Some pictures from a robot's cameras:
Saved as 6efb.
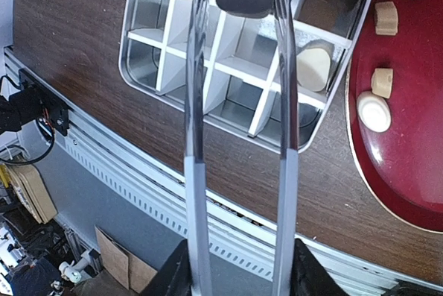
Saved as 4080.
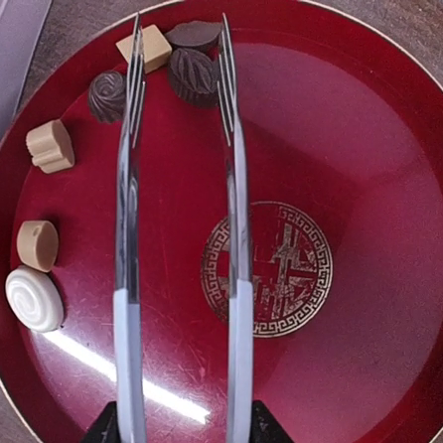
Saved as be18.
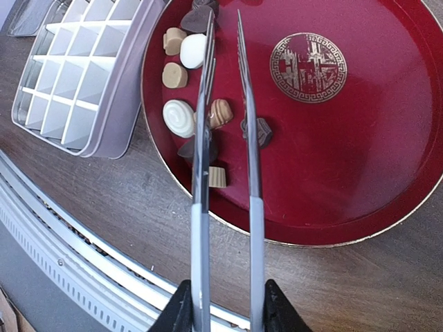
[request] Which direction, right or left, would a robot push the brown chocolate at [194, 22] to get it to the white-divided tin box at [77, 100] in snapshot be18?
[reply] left
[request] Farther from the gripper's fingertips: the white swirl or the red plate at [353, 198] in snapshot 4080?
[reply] the red plate
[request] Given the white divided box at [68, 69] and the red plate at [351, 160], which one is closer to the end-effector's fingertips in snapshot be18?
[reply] the red plate
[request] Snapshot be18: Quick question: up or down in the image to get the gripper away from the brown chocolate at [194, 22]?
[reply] down
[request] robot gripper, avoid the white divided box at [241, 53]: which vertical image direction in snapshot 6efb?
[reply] down
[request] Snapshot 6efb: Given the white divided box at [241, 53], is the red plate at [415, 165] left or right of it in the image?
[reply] right
